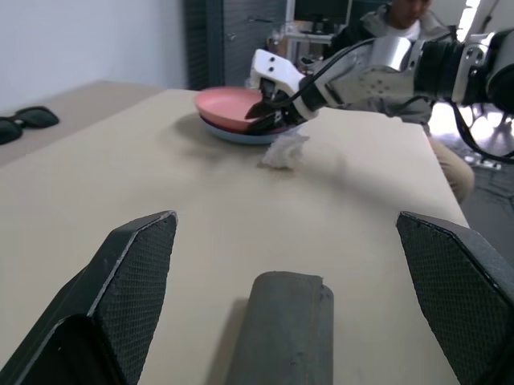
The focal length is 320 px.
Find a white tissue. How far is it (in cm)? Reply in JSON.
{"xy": [283, 156], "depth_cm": 43.4}
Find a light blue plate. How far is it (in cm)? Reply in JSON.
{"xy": [236, 138], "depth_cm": 50.0}
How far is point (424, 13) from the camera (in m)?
1.204
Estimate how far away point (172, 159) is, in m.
0.460
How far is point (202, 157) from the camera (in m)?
0.469
